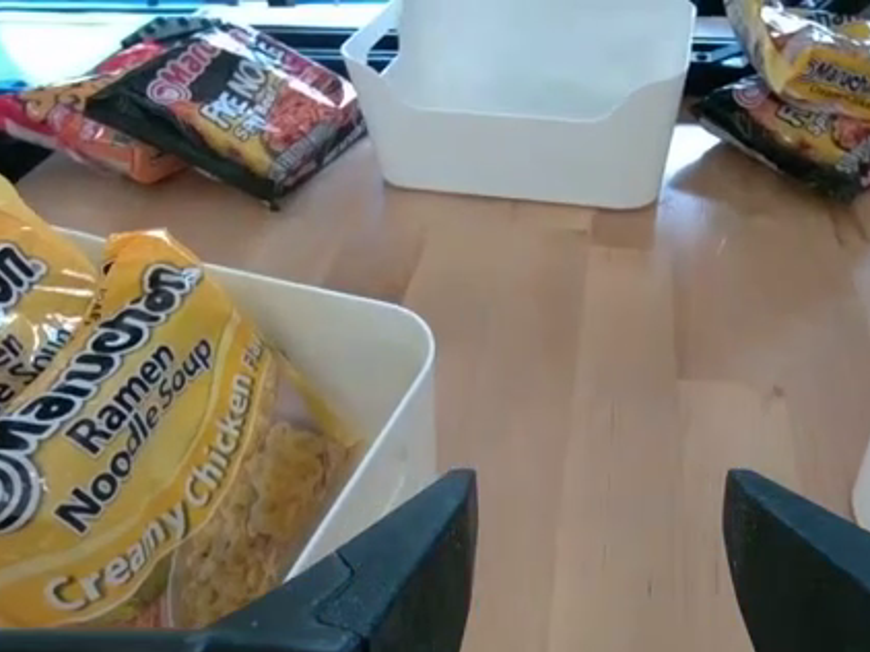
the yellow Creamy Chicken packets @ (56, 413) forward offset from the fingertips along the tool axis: 2.1 inches
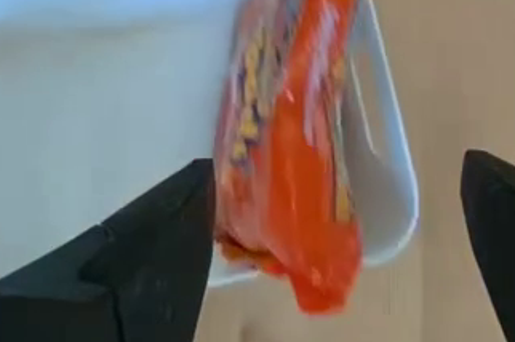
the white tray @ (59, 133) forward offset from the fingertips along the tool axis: 5.4 inches
